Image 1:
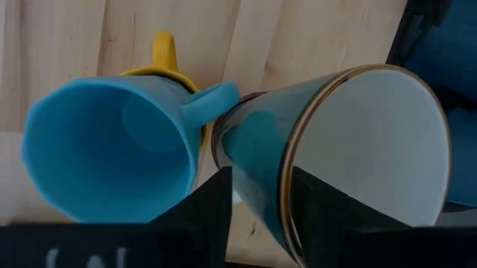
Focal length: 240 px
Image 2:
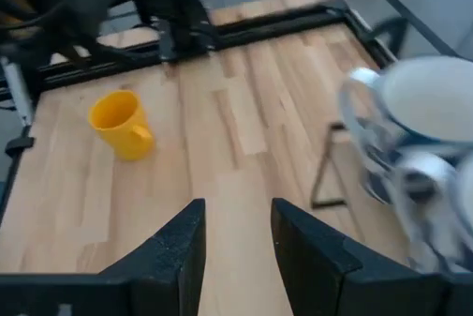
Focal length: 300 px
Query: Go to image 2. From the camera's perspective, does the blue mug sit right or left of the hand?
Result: right
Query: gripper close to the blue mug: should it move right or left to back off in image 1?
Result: right
